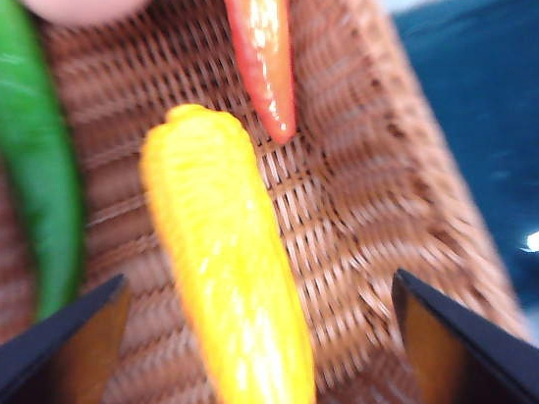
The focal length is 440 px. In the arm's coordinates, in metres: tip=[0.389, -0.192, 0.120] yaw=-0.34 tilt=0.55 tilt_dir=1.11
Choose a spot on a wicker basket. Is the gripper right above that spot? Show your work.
Wicker basket: pixel (363, 196)
Where the gripper would land: (257, 278)
Error right in the image ≈ 0.049 m
Error up in the image ≈ 0.034 m
Image right, in the arm's axes = (cos(yaw), sin(yaw)) = (cos(-0.34), sin(-0.34)) = (0.943, -0.333)
Image up, in the arm's axes = (-sin(yaw), cos(yaw)) = (0.333, 0.943)
Move = error right × image right + error up × image up = 0.049 × (0.943, -0.333) + 0.034 × (0.333, 0.943) = (0.058, 0.016) m
Goal = tip + move = (0.389, -0.192) + (0.058, 0.016) = (0.447, -0.176) m
Distance to move = √(0.058² + 0.016²) = 0.060 m
Lined up (within 0.02 m)? 0.060 ≥ 0.02, so no
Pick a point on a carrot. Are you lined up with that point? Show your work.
Carrot: pixel (255, 29)
Where the gripper would land: (257, 278)
Error right in the image ≈ 0.000 m
Error up in the image ≈ 0.104 m
Image right, in the arm's axes = (cos(yaw), sin(yaw)) = (cos(-0.34), sin(-0.34)) = (0.943, -0.333)
Image up, in the arm's axes = (-sin(yaw), cos(yaw)) = (0.333, 0.943)
Move = error right × image right + error up × image up = 0.000 × (0.943, -0.333) + 0.104 × (0.333, 0.943) = (0.035, 0.098) m
Goal = tip + move = (0.389, -0.192) + (0.035, 0.098) = (0.424, -0.094) m
Distance to move = √(0.035² + 0.098²) = 0.104 m
Lined up (within 0.02 m)? 0.104 ≥ 0.02, so no
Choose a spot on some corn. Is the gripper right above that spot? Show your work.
Corn: pixel (227, 264)
Where the gripper would land: (257, 278)
Error right in the image ≈ -0.011 m
Error up in the image ≈ 0.005 m
Image right, in the arm's axes = (cos(yaw), sin(yaw)) = (cos(-0.34), sin(-0.34)) = (0.943, -0.333)
Image up, in the arm's axes = (-sin(yaw), cos(yaw)) = (0.333, 0.943)
Move = error right × image right + error up × image up = -0.011 × (0.943, -0.333) + 0.005 × (0.333, 0.943) = (-0.009, 0.008) m
Goal = tip + move = (0.389, -0.192) + (-0.009, 0.008) = (0.380, -0.184) m
Distance to move = √((-0.009)² + 0.008²) = 0.012 m
Lined up (within 0.02 m)? 0.012 < 0.02, so yes
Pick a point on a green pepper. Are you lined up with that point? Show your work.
Green pepper: pixel (24, 127)
Where the gripper would land: (257, 278)
Error right in the image ≈ -0.095 m
Error up in the image ≈ 0.061 m
Image right, in the arm's axes = (cos(yaw), sin(yaw)) = (cos(-0.34), sin(-0.34)) = (0.943, -0.333)
Image up, in the arm's axes = (-sin(yaw), cos(yaw)) = (0.333, 0.943)
Move = error right × image right + error up × image up = -0.095 × (0.943, -0.333) + 0.061 × (0.333, 0.943) = (-0.069, 0.089) m
Goal = tip + move = (0.389, -0.192) + (-0.069, 0.089) = (0.320, -0.103) m
Distance to move = √((-0.069)² + 0.089²) = 0.113 m
Lined up (within 0.02 m)? 0.113 ≥ 0.02, so no
